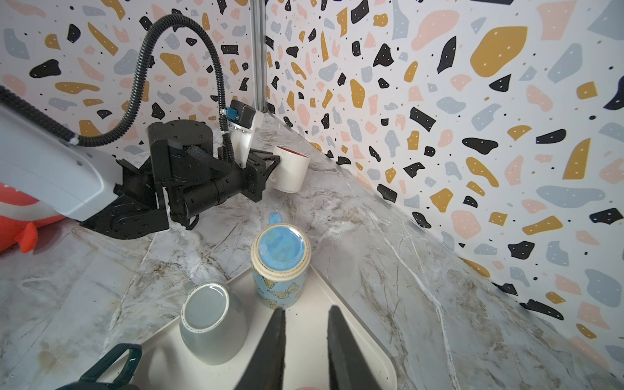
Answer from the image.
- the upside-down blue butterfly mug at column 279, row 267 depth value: 28 cm.
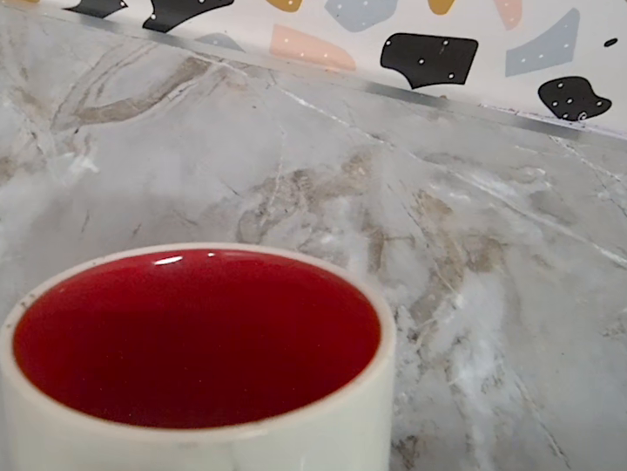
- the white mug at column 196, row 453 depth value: 9 cm.
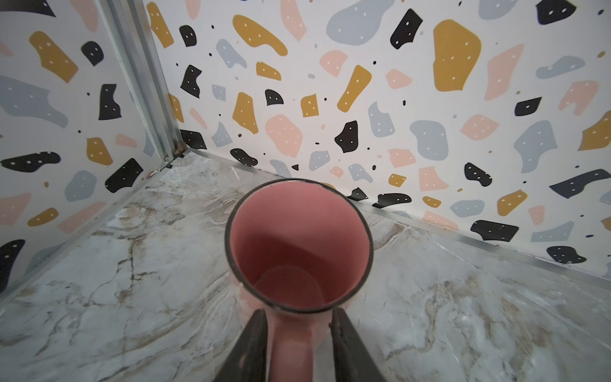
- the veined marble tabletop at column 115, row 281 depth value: 21 cm.
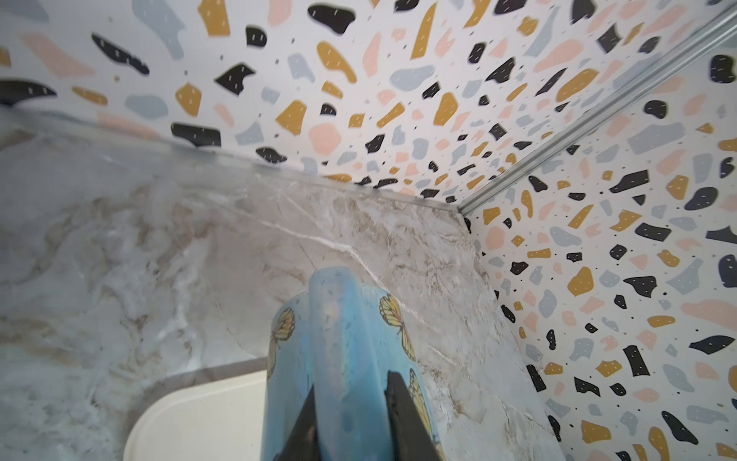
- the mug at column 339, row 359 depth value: 8 cm.
